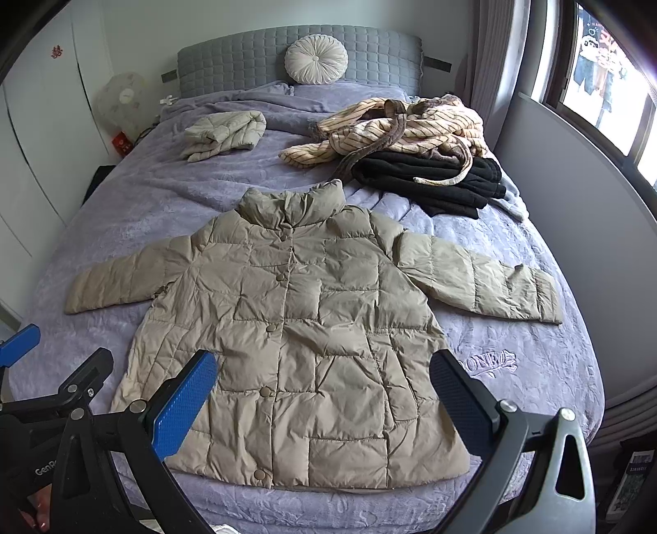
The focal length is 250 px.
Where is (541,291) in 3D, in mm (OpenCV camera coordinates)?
(589, 30, 505)

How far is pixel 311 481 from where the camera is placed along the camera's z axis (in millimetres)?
277

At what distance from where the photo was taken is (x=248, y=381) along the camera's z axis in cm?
37.6

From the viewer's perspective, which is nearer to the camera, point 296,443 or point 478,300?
point 296,443

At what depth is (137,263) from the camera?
620mm

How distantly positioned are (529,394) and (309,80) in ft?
7.800

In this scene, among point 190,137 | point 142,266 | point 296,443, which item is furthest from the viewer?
point 190,137

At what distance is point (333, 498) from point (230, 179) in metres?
1.080

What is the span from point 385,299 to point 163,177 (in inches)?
44.98

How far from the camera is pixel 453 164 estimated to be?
755 mm

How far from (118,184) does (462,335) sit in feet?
5.190

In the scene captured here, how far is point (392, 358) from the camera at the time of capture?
1.338 ft

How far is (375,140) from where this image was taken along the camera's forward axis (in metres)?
0.786

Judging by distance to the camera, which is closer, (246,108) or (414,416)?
(414,416)

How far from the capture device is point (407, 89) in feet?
7.112

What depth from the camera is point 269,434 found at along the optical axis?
0.316 meters

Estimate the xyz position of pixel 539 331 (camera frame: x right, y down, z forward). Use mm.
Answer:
(533, 127, 455)
